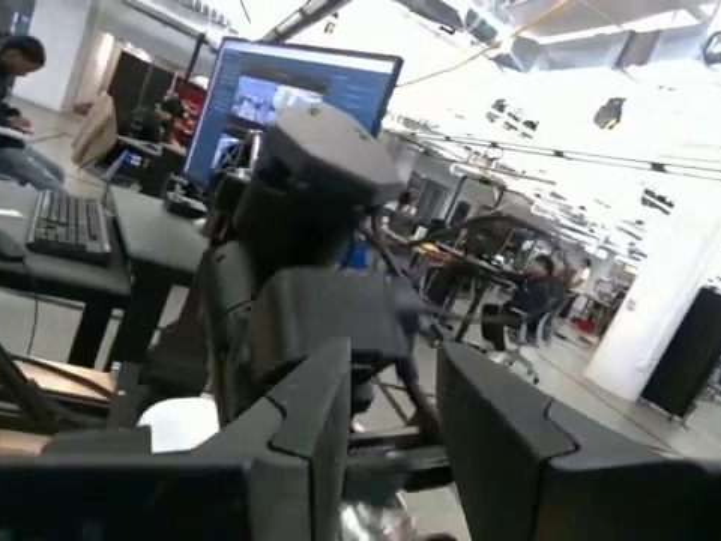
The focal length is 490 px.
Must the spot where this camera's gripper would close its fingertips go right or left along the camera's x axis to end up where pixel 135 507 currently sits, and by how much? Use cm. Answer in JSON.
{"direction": "left", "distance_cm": 2.4}

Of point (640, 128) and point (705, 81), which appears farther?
point (640, 128)

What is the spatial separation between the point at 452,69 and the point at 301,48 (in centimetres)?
508.2

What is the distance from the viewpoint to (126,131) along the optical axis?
154.56 inches

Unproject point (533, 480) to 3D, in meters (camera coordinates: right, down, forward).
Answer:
(0.022, 0.027, 0.062)

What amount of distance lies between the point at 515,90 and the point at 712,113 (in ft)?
6.557

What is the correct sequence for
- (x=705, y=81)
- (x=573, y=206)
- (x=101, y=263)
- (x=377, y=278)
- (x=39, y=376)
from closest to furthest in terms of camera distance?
(x=377, y=278) < (x=39, y=376) < (x=101, y=263) < (x=705, y=81) < (x=573, y=206)

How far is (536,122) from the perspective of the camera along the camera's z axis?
5.841 metres

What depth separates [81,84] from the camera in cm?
516.4

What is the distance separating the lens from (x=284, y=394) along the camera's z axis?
0.250 feet

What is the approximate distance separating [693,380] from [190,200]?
6.230 m

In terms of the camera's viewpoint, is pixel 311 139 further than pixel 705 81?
No

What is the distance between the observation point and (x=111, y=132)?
3.664 m

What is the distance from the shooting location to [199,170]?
1.447m

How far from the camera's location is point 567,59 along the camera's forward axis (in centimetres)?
551.7

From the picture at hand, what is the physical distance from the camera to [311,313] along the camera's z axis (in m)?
0.169

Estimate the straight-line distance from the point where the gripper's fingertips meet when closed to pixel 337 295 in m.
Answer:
0.069

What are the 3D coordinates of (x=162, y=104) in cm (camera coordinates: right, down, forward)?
(-172.1, -144.4, 417.8)

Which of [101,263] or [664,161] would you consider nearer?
[101,263]

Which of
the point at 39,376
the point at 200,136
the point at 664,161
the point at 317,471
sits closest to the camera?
the point at 317,471

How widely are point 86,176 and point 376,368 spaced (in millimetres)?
4216

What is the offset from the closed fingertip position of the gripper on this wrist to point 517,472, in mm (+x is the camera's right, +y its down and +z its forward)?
(14, 8, -43)

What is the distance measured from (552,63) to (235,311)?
632.4 cm

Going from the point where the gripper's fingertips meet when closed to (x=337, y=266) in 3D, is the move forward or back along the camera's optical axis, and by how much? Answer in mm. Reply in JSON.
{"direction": "forward", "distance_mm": 127}

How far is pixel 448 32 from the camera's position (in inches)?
211.79

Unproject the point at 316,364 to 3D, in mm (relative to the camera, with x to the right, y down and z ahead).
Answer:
(-8, 17, 89)

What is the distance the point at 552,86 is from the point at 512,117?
1.780 ft
